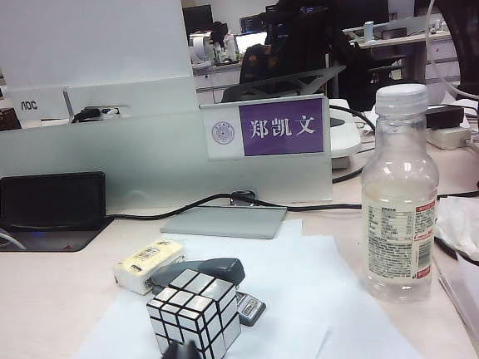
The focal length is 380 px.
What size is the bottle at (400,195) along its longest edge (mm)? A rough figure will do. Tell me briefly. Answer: Maybe 205 mm.
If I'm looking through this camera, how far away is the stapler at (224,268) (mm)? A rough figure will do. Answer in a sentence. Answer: The camera is 371 mm from the stapler at (224,268).
